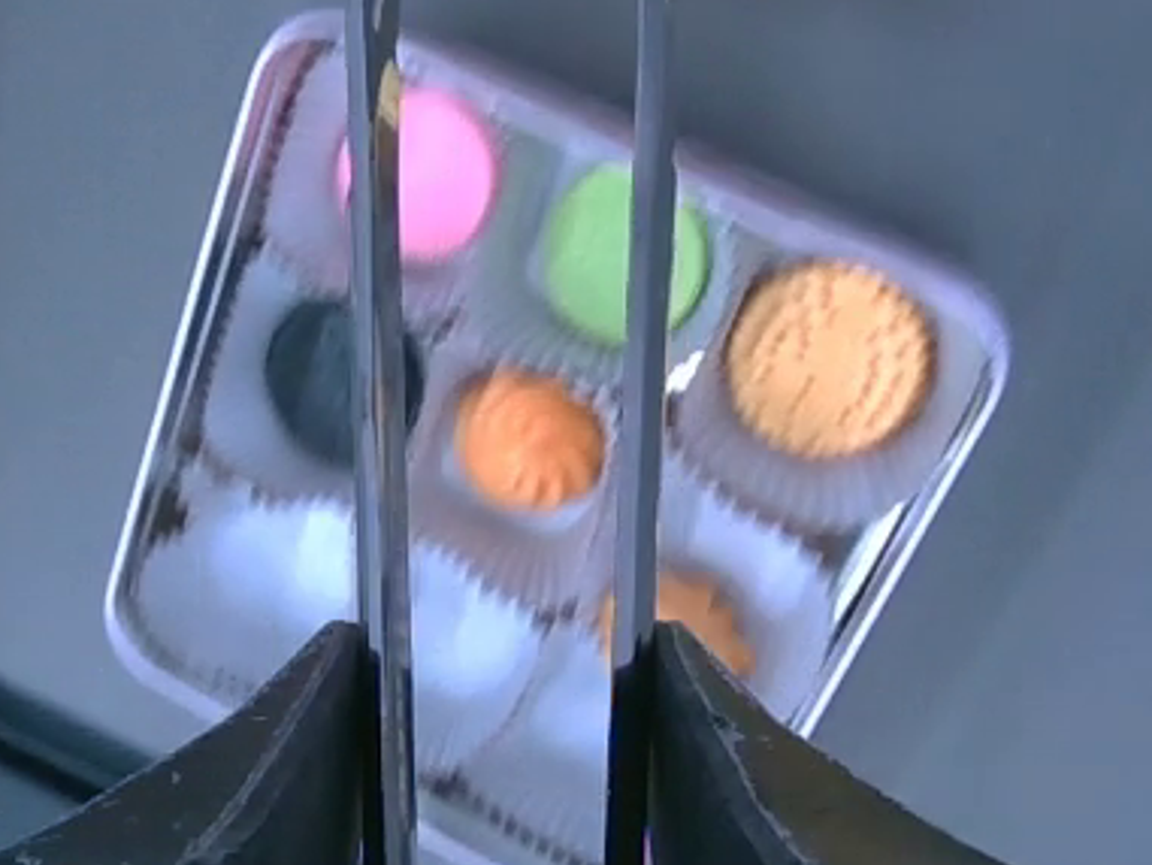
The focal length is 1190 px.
[request] If someone accidentally deleted half the image and the round orange cookie at 829,352 vanished, which half went, left or right?
[reply] right
[request] Suppose two grippers wait at opposite side edges of the image. Which one, right or left, has the longer reach to the round orange cookie at 829,352?
[reply] left
